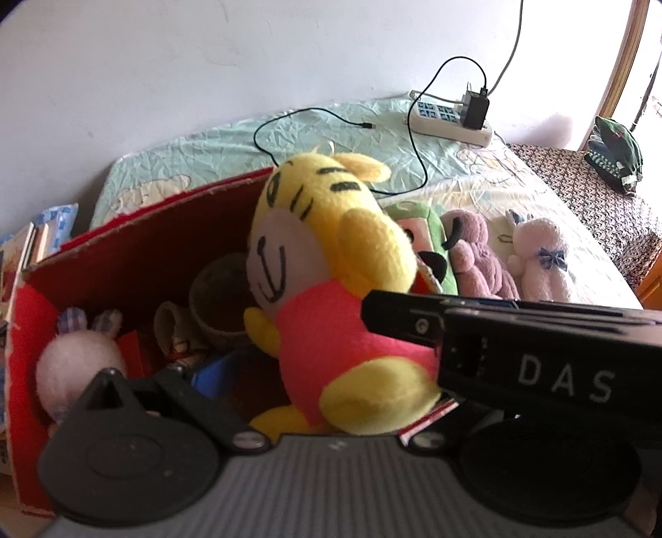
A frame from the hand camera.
(1) Pixel (x=233, y=218) or pixel (x=207, y=406): which one is farther away from the camera?
Solution: Pixel (x=233, y=218)
(2) If I'm looking through this camera, how far away is pixel (x=596, y=363)? No need to be exact.
Solution: 4 cm
(3) Pixel (x=169, y=289) or pixel (x=248, y=32), farther from camera?
Solution: Pixel (x=248, y=32)
(4) Of the two, pixel (x=174, y=278) and pixel (x=549, y=136), which one is farther back?
Solution: Pixel (x=549, y=136)
